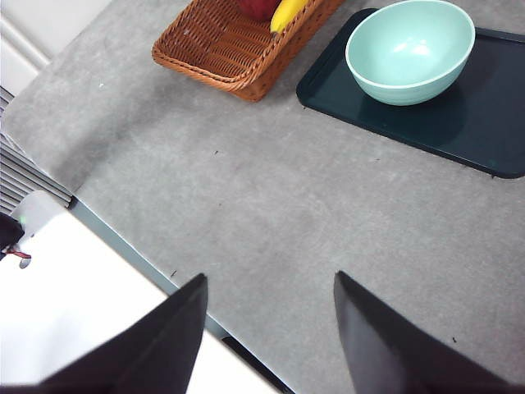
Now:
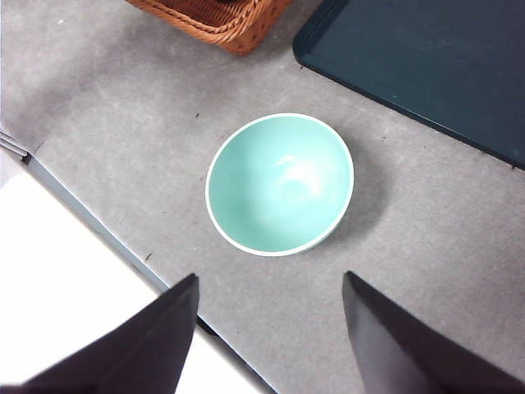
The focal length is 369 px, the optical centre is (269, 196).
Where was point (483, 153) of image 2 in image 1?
[465, 167]
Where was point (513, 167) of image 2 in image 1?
[492, 176]
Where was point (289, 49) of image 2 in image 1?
[294, 94]
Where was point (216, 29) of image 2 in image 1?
[231, 79]
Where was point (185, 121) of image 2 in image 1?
[206, 158]
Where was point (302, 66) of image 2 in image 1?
[305, 107]
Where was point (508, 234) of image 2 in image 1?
[492, 233]
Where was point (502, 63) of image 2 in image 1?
[475, 92]
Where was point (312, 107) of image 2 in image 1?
[315, 138]
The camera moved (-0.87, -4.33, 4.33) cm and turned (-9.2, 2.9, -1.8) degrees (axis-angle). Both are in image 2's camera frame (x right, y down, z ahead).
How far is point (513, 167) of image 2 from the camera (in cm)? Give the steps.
Match in image 1: (492, 176)
Lens distortion: small
Without the rotation = (492, 176) rotated by (9.2, -2.9, 1.8) degrees = (473, 124)
Shift in y = 124 - 167 = -43 px
Pixels from centre = 124 - 196 = -72 px
Depth = (focal length · move down - pixels from centre · move ahead) / shift = (369 · (-4.33) - (-72) · 4.33) / (-43) = (-1597.77 - (-311.76)) / (-43) = -1286.01 / (-43) = 29.9 cm
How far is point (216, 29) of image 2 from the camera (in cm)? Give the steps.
Match in image 1: (231, 79)
Lens distortion: small
Without the rotation = (231, 79) rotated by (9.2, -2.9, 1.8) degrees = (214, 7)
Shift in y = 7 - 29 = -22 px
Pixels from centre = 7 - 196 = -189 px
Depth = (focal length · move down - pixels from centre · move ahead) / shift = (369 · (-4.33) - (-189) · 4.33) / (-22) = (-1597.77 - (-818.37)) / (-22) = -779.4 / (-22) = 35.4 cm
